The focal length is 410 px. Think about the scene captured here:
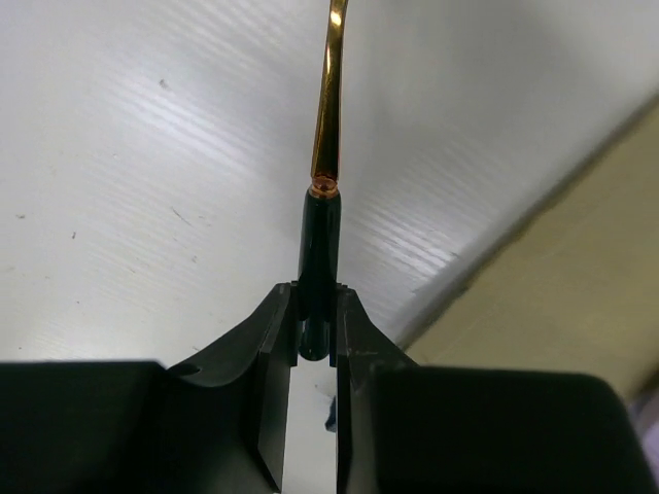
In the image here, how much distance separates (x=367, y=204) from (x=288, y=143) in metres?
0.04

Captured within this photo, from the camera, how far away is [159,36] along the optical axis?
0.14 metres

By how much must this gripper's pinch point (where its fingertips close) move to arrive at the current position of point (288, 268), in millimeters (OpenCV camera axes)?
(-13, -8, 45)

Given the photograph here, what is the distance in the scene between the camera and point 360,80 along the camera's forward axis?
0.460ft

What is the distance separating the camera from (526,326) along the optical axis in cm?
20.2

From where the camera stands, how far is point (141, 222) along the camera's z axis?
183 millimetres

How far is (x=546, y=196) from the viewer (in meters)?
0.16

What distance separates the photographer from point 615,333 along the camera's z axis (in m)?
0.20

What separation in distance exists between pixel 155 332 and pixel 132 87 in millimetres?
138

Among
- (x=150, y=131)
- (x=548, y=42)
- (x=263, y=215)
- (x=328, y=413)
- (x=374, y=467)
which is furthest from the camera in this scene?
(x=328, y=413)

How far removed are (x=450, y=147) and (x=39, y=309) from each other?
231 millimetres

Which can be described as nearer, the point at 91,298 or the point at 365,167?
the point at 365,167

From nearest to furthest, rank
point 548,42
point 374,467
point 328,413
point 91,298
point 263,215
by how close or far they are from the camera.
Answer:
1. point 374,467
2. point 548,42
3. point 263,215
4. point 91,298
5. point 328,413

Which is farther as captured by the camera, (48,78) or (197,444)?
(48,78)

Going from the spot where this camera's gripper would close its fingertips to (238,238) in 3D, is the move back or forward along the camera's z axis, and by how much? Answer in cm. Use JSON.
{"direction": "forward", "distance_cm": 3.6}

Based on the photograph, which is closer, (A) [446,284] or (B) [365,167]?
(B) [365,167]

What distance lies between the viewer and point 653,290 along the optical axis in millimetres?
184

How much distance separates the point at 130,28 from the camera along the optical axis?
0.13 m

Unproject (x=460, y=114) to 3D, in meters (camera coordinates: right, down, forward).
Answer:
(0.047, -0.049, 0.145)

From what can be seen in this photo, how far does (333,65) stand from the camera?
11.0 centimetres

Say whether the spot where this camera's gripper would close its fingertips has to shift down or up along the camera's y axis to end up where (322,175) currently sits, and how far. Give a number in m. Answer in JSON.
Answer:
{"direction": "up", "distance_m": 0.037}

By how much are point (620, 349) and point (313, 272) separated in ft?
0.59

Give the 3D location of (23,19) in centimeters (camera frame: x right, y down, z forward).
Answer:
(-10.3, -7.8, 13.5)

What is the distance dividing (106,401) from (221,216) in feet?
0.50

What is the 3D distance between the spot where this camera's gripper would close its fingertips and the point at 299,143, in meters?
0.06

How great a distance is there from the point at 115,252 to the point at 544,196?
0.19m

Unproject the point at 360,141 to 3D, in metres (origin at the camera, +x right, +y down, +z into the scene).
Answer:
(0.012, -0.041, 0.153)
